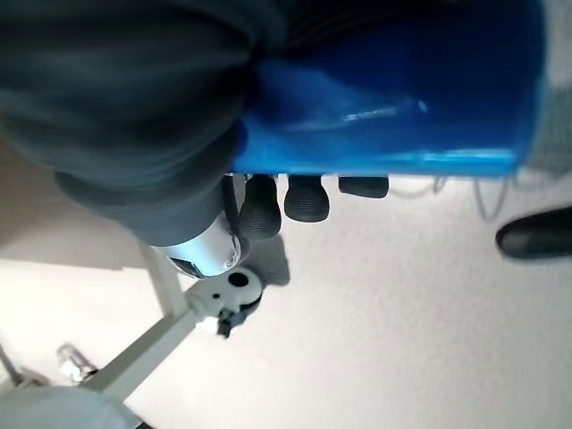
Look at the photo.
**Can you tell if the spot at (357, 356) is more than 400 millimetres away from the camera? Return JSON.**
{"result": true}

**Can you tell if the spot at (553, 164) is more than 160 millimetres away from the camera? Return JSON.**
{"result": true}

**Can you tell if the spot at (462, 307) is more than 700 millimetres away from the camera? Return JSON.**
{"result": false}

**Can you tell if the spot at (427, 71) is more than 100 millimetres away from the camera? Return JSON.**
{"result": false}

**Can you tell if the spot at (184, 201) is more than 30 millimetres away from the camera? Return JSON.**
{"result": true}

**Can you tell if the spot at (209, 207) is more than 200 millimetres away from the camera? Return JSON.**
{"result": false}

